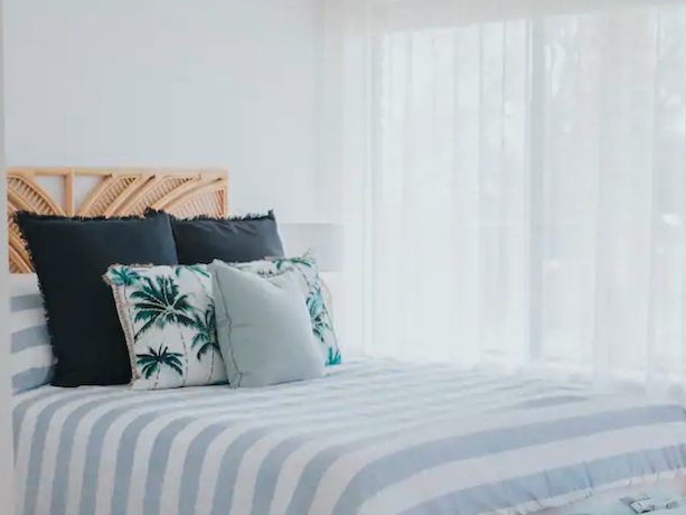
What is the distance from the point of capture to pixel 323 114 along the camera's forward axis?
18.8 feet

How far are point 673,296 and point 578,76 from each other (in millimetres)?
916

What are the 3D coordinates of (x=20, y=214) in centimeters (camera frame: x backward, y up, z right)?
(-413, 14, -104)

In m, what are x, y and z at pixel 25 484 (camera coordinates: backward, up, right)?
(-3.68, -0.65, -0.92)

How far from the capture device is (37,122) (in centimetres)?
466

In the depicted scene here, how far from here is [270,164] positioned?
5.55 meters

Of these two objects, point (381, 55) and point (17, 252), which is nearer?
point (17, 252)

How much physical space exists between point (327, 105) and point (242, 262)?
143 cm

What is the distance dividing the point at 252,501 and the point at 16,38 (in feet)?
7.48

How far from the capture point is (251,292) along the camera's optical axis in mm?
3971

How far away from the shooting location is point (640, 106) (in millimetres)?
4683

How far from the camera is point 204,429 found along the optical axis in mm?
3271

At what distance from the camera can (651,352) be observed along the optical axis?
4628mm

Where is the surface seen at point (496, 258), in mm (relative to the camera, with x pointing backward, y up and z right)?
(-5153, -2, 613)

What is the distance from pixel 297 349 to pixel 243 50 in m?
1.87

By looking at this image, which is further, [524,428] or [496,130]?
[496,130]

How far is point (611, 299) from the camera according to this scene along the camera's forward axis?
4768 millimetres

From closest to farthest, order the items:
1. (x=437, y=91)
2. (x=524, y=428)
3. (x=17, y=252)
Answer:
(x=524, y=428) → (x=17, y=252) → (x=437, y=91)

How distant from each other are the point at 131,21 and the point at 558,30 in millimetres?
1655

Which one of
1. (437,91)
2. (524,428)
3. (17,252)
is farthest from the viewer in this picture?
(437,91)

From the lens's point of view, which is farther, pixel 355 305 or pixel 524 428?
pixel 355 305

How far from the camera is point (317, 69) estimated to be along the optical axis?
227 inches

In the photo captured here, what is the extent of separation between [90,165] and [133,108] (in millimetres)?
320
